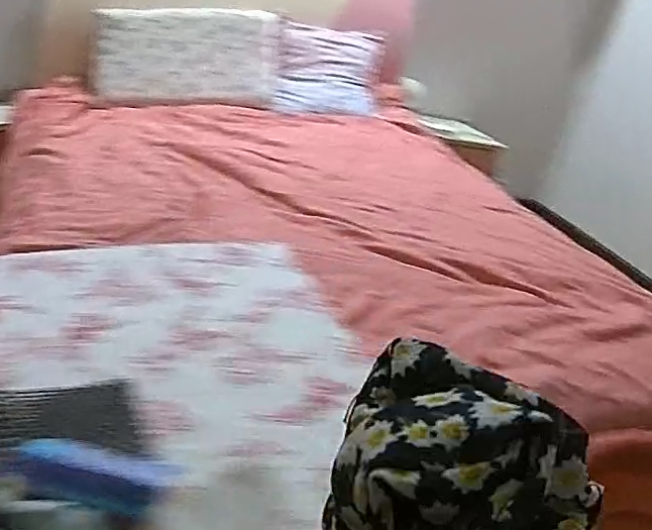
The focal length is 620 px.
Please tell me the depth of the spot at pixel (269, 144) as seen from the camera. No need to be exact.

1.9m

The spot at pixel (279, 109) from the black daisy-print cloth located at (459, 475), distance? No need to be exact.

2.2m

